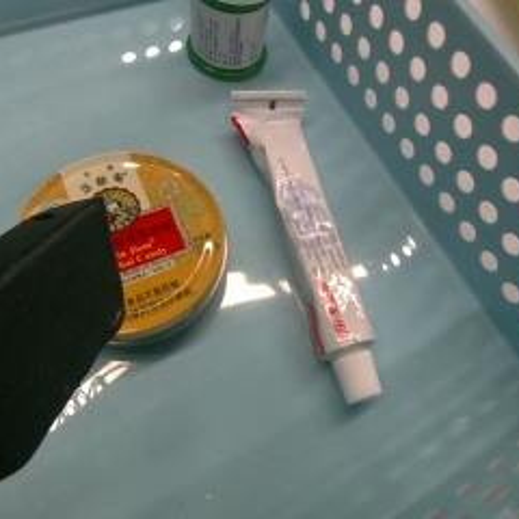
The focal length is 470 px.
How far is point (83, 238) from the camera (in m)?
0.072
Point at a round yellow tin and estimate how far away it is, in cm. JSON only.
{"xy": [145, 232], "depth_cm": 16.6}
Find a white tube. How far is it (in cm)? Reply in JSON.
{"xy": [303, 232], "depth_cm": 18.2}
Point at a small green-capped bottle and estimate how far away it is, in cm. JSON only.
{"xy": [228, 33], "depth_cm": 20.4}
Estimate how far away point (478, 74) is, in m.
0.158
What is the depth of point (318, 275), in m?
0.174
